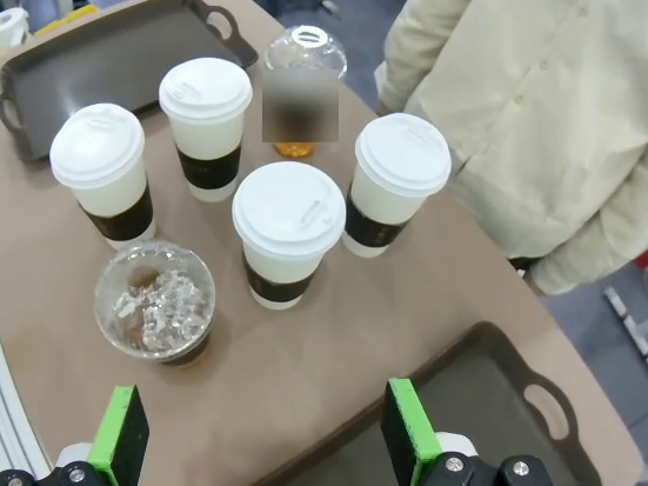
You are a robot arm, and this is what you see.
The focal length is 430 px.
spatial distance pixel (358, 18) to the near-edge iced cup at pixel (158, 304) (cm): 239.3
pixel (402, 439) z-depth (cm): 10.4
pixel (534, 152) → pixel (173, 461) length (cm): 55.7
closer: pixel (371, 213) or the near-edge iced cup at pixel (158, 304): near-edge iced cup at pixel (158, 304)
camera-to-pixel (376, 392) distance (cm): 42.8
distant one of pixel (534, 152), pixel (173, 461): pixel (534, 152)
